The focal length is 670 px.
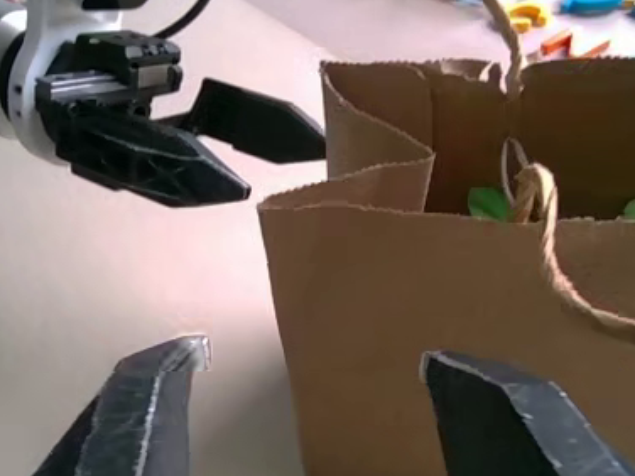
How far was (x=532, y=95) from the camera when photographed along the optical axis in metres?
0.276

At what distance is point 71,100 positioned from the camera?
10.27 inches

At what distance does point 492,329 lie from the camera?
0.189 metres

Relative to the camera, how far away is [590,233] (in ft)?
0.567

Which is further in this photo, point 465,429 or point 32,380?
point 32,380

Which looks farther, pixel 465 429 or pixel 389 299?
pixel 389 299

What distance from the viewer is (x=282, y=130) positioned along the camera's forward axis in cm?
30.2

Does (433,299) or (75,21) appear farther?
(75,21)

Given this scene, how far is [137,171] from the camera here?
0.812 feet

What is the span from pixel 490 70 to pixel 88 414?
0.802ft

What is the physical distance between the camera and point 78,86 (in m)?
0.266

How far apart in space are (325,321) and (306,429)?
56 mm

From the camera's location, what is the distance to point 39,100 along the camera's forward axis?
0.264m

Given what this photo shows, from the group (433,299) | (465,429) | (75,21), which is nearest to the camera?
(465,429)

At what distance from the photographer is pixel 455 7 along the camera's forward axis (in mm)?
637

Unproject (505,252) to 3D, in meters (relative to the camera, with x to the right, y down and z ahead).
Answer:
(0.048, 0.004, 0.177)

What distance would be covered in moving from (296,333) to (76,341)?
14.9 cm

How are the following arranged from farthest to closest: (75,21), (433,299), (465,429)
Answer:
(75,21) > (433,299) > (465,429)

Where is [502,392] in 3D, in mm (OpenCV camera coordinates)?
(21, 18, 78)

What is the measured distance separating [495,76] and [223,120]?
4.70 inches

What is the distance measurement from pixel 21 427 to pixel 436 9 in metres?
0.522

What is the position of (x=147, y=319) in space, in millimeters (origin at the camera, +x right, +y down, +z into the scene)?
(-84, 41, 323)

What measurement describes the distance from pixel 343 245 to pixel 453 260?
0.031 m
